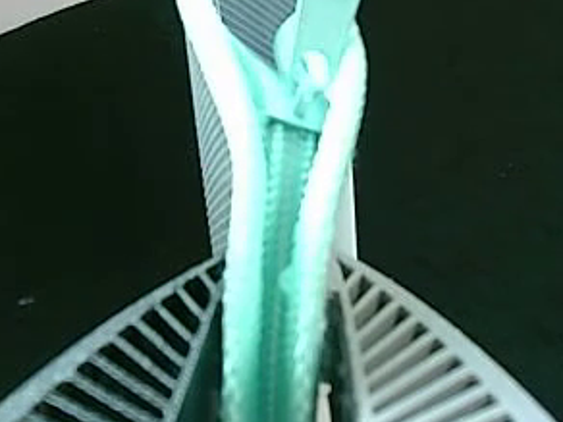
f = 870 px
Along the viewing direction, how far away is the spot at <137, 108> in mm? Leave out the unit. 460
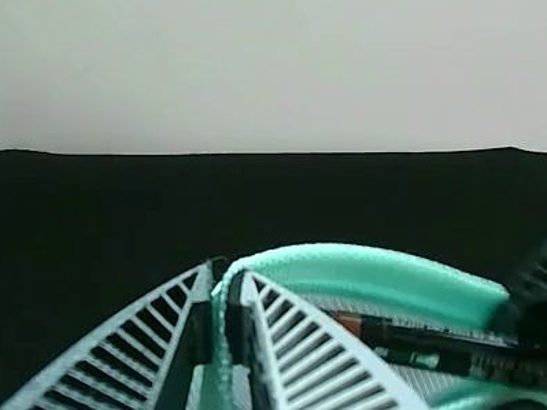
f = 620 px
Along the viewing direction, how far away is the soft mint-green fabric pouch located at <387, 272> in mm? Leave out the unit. 180
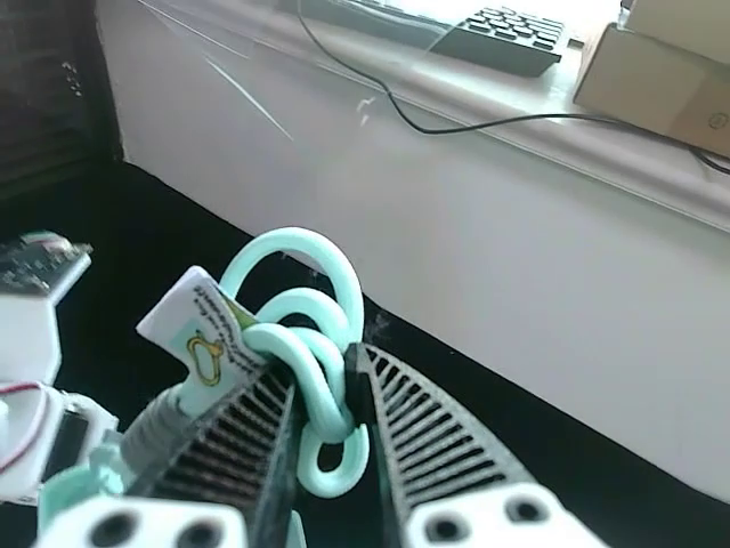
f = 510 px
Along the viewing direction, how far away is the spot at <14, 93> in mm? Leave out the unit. 572
